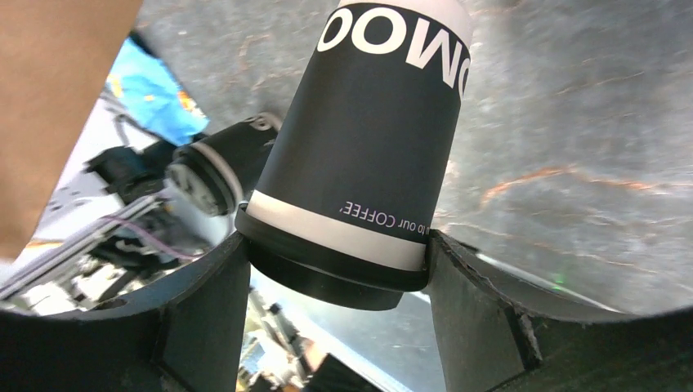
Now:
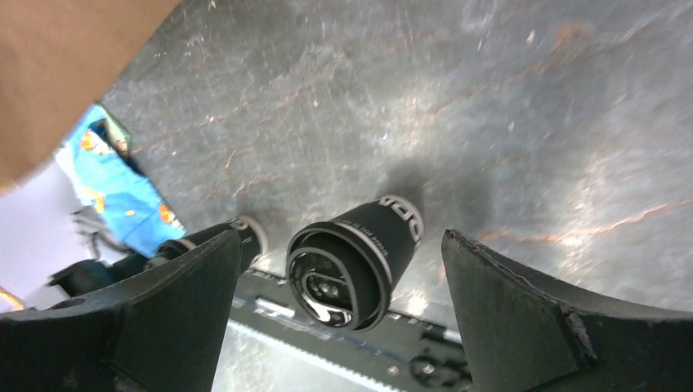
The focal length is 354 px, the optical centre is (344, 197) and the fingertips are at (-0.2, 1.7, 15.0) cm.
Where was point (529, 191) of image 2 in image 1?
[624, 126]
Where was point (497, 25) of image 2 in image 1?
out of view
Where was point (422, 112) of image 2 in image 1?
[495, 2]
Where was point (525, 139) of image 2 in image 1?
[642, 54]
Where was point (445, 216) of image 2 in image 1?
[500, 142]
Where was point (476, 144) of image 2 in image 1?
[564, 56]
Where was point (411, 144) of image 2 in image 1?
[472, 47]
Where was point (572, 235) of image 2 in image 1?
[664, 185]
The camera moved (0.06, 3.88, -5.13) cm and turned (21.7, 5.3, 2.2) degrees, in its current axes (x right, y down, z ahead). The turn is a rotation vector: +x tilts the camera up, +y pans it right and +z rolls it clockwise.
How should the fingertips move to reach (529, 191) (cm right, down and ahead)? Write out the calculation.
In image 1: (624, 126)
Lens distortion: small
Corrected for the turn = (624, 126) rotated by (-21.7, -5.3, -2.2) degrees = (572, 253)
Shift in y = 253 − 191 = 62 px
Pixels from centre = 253 − 197 = 56 px
Depth = (focal length × move down − pixels from centre × move ahead) / shift = (354 × 3.88 − 56 × (-5.13)) / 62 = (1373.52 − (-287.28)) / 62 = 1660.8 / 62 = 26.8 cm
Right of the camera = (x − centre x) × depth / focal length = (529 − 344) × 26.8 / 354 = 14.0 cm
Down from the camera = (y − centre y) × depth / focal length = (191 − 197) × 26.8 / 354 = -0.5 cm
Offset = (right, down, depth) − fingertips = (14.0, -0.5, 26.8) − (-0.2, 1.7, 15.0) = (14.2, -2.2, 11.8) cm
Is that point where the fingertips would close? no
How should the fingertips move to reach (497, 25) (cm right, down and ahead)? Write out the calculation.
In image 1: out of view, so can't triangulate
Depth ≈ 24.6 cm
Right of the camera = (x − centre x) × depth / focal length = (497 − 344) × 24.6 / 354 = 10.6 cm
Down from the camera = (y − centre y) × depth / focal length = (25 − 197) × 24.6 / 354 = -12.0 cm
Offset = (right, down, depth) − fingertips = (10.6, -12.0, 24.6) − (-0.2, 1.7, 15.0) = (10.8, -13.7, 9.6) cm
Is that point where the fingertips would close? no
